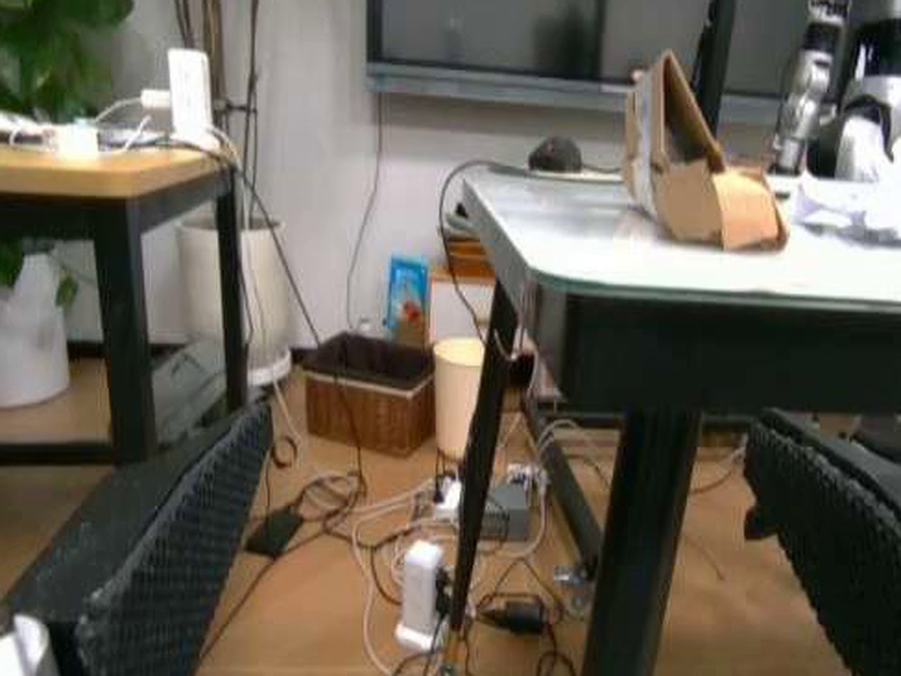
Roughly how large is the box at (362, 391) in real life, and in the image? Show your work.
Actual size ≈ 43.8 cm
Edges: (307, 378), (433, 408)
Apparent size = √((433 − 307)² + (408 − 378)²) = 130 px
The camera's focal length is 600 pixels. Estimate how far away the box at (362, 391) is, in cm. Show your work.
Depth = focal length × actual size / apparent size = 600 × 43.8 / 130 = 202.2 cm
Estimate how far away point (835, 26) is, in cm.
116.2
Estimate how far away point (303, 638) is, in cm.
130.8
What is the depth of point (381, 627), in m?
1.354
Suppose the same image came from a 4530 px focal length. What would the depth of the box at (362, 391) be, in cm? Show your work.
Depth = focal length × actual size / apparent size = 4530 × 43.8 / 130 = 1526.3 cm
